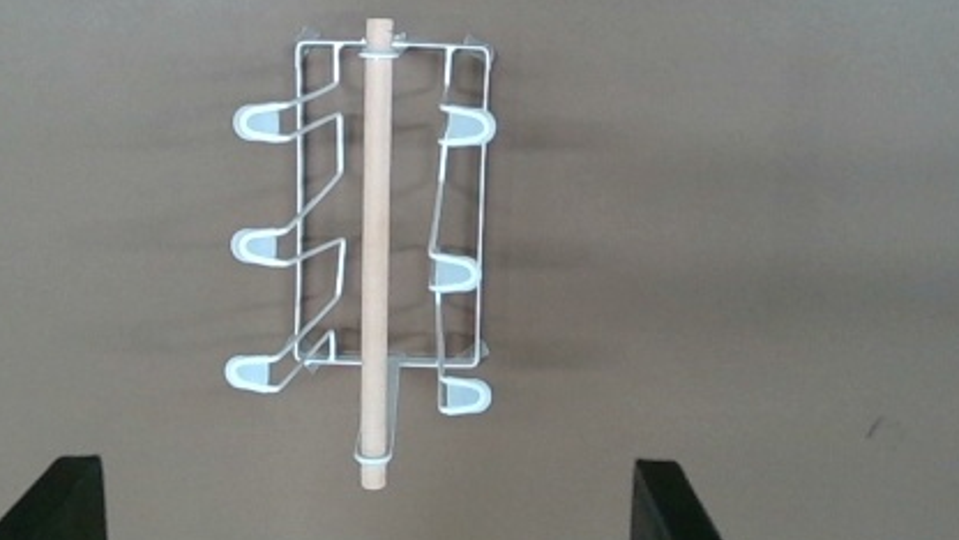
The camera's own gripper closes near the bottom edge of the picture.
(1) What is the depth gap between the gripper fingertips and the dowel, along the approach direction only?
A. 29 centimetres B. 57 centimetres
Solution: A.
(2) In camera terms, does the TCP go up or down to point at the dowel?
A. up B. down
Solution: A.
